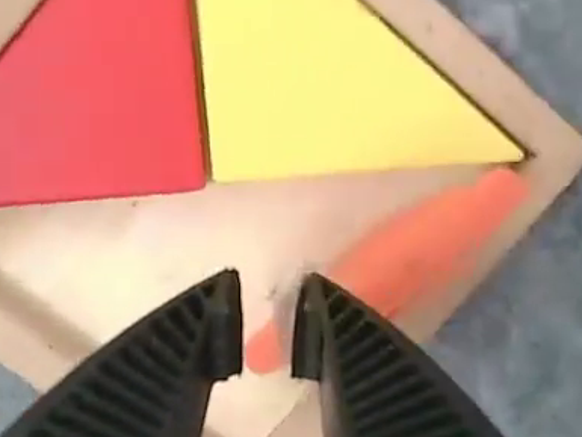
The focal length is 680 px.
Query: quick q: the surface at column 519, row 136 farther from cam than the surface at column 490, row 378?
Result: no
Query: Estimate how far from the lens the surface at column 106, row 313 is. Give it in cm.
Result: 16.1 cm
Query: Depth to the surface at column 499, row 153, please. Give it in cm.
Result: 15.0 cm
